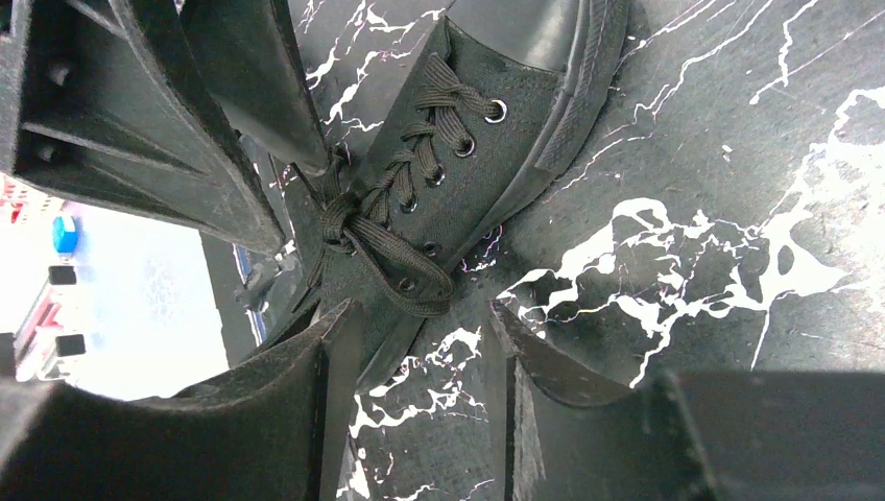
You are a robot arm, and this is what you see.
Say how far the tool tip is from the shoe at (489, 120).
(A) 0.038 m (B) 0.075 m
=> (B) 0.075 m
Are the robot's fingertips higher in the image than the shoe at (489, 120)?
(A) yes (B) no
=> (B) no
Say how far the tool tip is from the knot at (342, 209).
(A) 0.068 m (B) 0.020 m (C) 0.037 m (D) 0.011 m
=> (A) 0.068 m
